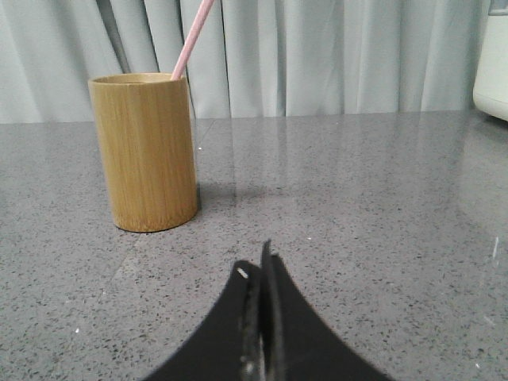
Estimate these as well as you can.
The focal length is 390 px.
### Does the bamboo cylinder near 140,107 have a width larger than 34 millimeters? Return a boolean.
True

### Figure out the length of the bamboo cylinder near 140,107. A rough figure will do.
150 millimeters.

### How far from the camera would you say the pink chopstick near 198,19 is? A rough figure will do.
310 millimeters.

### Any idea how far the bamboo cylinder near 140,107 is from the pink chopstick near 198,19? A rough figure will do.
83 millimeters.

